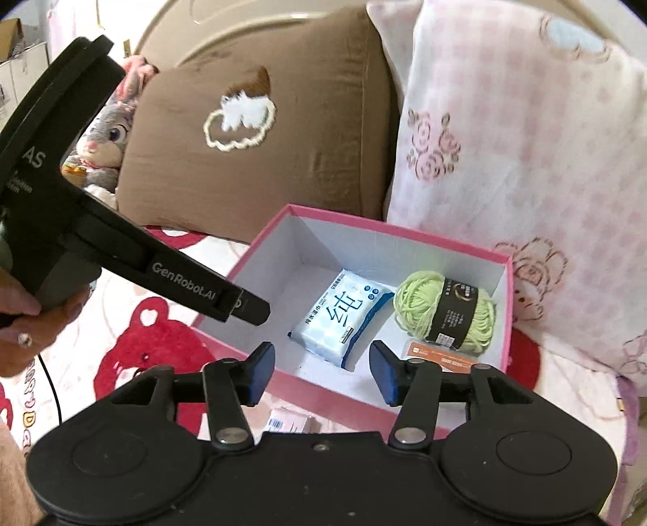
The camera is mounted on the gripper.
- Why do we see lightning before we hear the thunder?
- Light travels much faster than sound, so the flash reaches us first.
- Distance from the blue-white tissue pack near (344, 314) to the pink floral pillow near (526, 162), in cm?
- Approximately 26.9 centimeters.
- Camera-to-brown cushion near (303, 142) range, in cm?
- Approximately 33.5 centimeters.
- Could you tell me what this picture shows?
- A black gripper is in front of an open pink-edged box holding a blue and white packet, a ball of green yarn and an orange item, on a bed with pillows, while a hand holds a black device at the left.
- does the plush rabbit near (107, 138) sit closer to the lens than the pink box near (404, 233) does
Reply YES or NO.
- NO.
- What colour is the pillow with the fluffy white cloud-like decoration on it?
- Brown
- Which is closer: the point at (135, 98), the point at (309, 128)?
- The point at (309, 128).
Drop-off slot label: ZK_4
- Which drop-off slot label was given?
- ZK_4
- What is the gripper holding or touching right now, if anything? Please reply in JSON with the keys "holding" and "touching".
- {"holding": null, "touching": null}
